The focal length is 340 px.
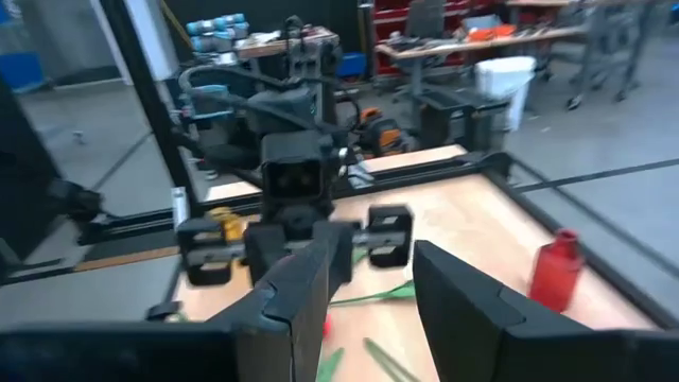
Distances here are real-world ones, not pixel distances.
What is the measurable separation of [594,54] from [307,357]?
4.457 m

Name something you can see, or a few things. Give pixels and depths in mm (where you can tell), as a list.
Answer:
- yellow vase [226,222]
- red vase [555,270]: 480 mm

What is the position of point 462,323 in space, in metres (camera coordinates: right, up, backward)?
(0.026, -0.028, -0.073)

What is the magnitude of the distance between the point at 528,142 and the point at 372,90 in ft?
7.284

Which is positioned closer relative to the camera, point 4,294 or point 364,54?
point 4,294

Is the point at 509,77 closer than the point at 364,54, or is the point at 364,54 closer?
the point at 509,77

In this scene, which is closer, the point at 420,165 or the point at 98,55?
the point at 420,165

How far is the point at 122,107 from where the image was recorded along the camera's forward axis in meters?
5.148

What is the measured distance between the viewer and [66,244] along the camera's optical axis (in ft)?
7.774

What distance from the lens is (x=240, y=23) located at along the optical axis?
10.526 ft

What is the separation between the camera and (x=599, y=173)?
2.391 metres

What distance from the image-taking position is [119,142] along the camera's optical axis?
399.0 centimetres

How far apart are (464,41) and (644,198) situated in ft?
6.391

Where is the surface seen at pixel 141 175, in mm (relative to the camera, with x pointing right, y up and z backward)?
(-1887, 161, -3224)

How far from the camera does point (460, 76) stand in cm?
387.1

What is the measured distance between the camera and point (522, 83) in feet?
9.316

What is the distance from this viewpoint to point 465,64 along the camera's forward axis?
3832mm

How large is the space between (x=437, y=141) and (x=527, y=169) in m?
0.707
